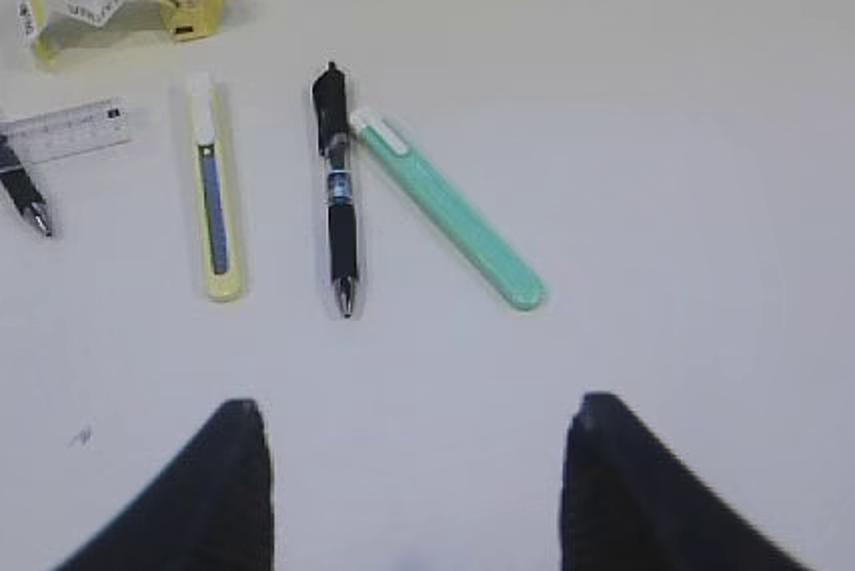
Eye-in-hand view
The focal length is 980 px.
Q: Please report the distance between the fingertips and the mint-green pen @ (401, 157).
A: The distance separating the mint-green pen @ (401, 157) from the fingertips is 31.5 centimetres.
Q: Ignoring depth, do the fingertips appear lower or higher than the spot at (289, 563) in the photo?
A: In the photo, the fingertips appear higher than the spot at (289, 563).
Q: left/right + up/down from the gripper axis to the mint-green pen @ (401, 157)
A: Aligning the claw with the mint-green pen @ (401, 157) in the tool frame takes 0.2 centimetres right and 8.0 centimetres down.
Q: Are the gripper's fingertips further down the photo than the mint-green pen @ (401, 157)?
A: Yes.
